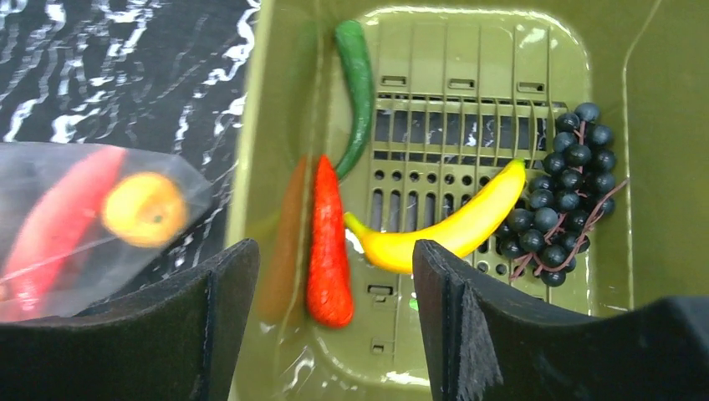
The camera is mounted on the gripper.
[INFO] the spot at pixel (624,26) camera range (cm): 29
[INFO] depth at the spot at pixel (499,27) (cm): 35
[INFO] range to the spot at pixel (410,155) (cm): 34
